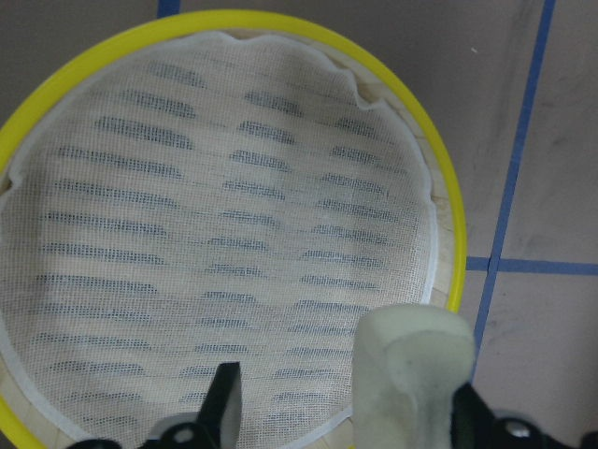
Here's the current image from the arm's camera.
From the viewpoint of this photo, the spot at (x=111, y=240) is 20.1 centimeters away.
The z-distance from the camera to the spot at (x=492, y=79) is 28.9 centimeters.
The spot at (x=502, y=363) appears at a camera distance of 36.3 centimeters.
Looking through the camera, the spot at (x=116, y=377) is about 21.5 centimeters away.
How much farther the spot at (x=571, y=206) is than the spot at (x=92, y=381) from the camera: 13.7 centimeters.
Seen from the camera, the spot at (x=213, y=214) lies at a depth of 21.8 centimeters.
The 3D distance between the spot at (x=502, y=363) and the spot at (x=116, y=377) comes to 29.9 centimeters.
